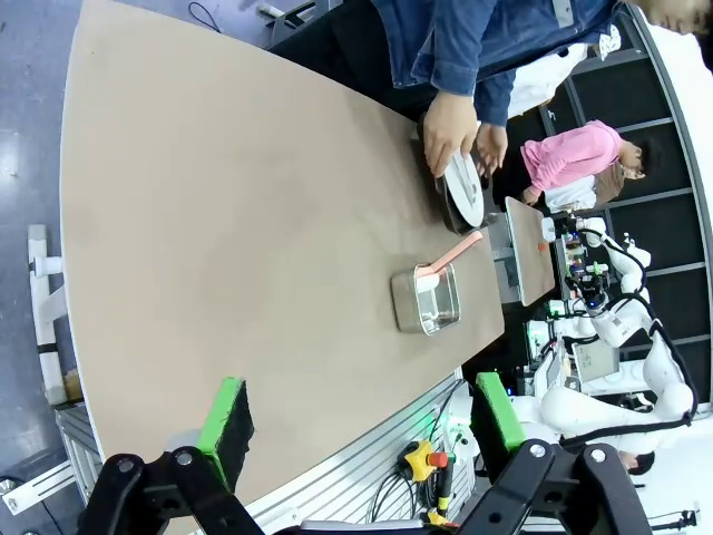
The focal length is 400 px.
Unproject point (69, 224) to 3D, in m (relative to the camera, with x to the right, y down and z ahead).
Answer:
(-0.257, -0.044, 0.298)

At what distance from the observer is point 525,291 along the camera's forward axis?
2.081 m

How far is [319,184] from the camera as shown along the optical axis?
598mm

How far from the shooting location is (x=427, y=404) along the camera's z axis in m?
1.051

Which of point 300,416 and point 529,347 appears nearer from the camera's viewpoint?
point 300,416

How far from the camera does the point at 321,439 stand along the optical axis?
1.673 ft

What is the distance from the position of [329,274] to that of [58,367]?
87.5 centimetres

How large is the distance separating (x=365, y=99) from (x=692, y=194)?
482.0 centimetres

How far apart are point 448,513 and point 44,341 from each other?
4.206 ft

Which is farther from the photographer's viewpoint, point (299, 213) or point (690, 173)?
point (690, 173)

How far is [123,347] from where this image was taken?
326mm

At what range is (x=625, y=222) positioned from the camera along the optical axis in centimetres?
410.9

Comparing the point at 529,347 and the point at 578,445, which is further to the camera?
the point at 529,347

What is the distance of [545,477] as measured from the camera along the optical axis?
9.0 cm

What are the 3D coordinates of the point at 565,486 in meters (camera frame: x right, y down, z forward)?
(0.059, 0.060, 0.092)

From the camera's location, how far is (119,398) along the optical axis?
12.28 inches

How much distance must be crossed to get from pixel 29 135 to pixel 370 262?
111.0 centimetres
